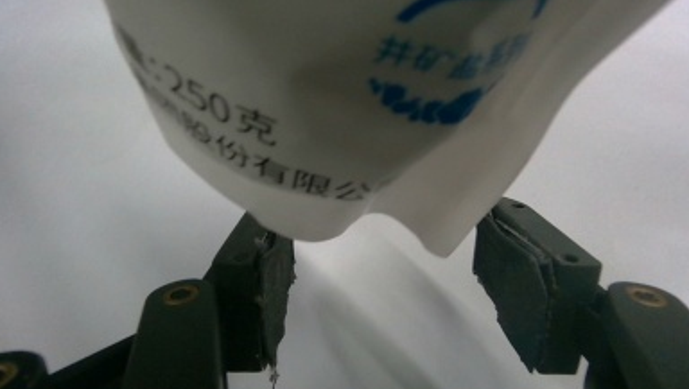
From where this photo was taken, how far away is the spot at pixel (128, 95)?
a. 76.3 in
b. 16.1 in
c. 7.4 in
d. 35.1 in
c.
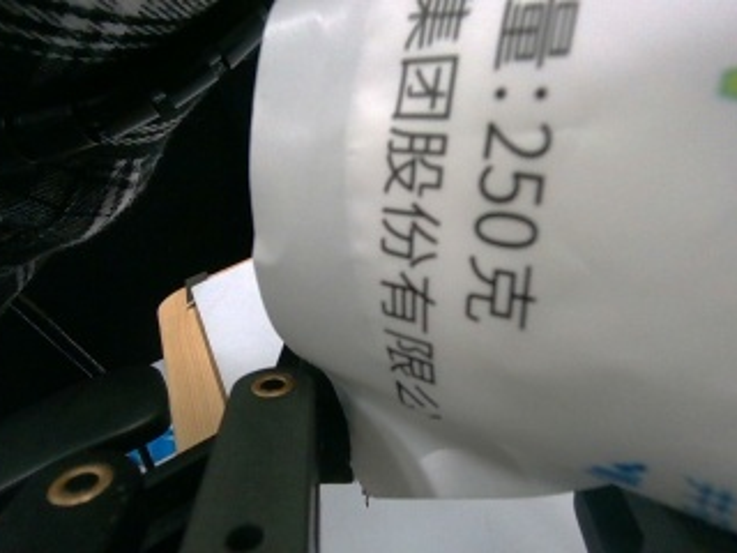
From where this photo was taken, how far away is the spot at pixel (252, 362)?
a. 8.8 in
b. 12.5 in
b.
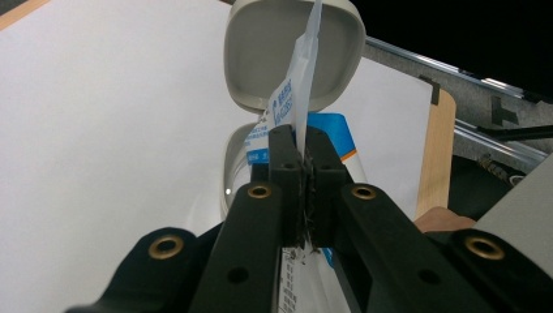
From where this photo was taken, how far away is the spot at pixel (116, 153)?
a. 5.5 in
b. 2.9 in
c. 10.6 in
c.
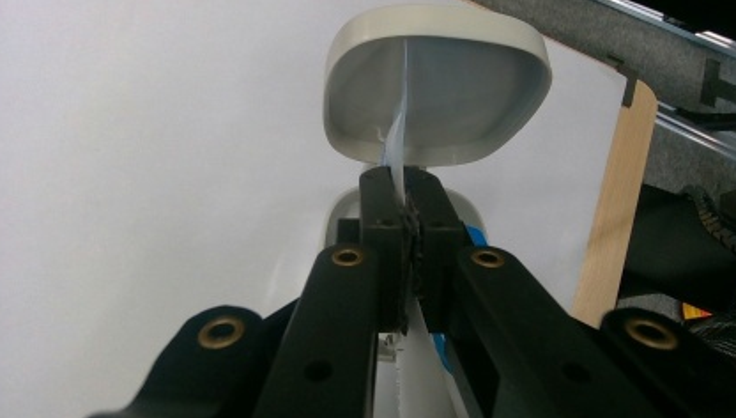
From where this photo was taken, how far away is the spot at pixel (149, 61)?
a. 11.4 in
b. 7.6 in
a.
